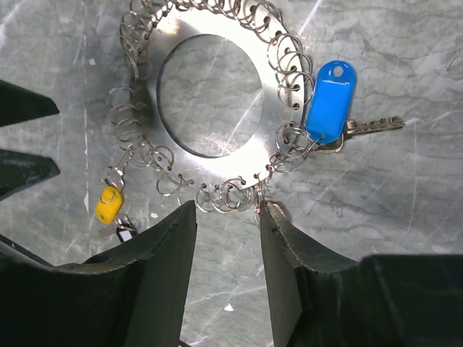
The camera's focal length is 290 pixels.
A list sorted from nearest to farthest from the camera puts the yellow-tagged key located at (x=111, y=198) before the blue-tagged key located at (x=335, y=83). Is that order wrong or correct? Answer: wrong
Reading the camera's view from left to right, is the gripper reached after the blue-tagged key located at (x=335, y=83)? Answer: no
In a horizontally flipped copy of this photo, which side would the blue-tagged key located at (x=335, y=83) be on compared with the yellow-tagged key located at (x=111, y=198), left or right? Answer: left
Rebuilding this photo as paper cutout layers, should the blue-tagged key located at (x=335, y=83) be placed in front of the yellow-tagged key located at (x=111, y=198)? Answer: yes
